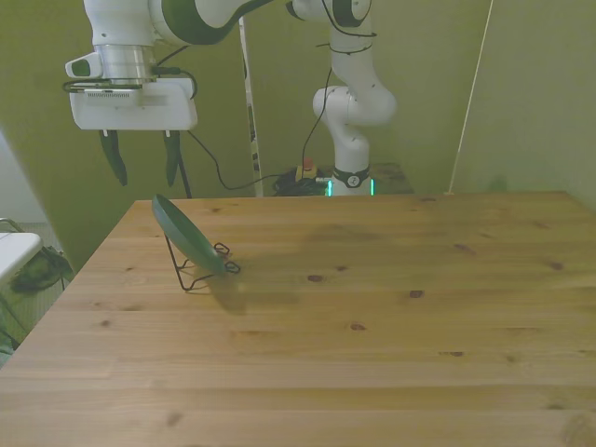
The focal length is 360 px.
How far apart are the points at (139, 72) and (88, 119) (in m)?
0.128
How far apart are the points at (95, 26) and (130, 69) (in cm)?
7.1
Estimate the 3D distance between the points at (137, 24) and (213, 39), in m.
0.112
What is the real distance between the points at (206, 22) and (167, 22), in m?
0.065
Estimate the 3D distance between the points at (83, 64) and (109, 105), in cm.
6.5
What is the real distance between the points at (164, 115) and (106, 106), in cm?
9.5
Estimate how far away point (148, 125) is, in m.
0.594
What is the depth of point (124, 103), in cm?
58.2
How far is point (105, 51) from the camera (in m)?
0.528
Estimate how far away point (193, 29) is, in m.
0.518
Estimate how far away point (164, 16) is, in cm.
52.8
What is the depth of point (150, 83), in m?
0.566
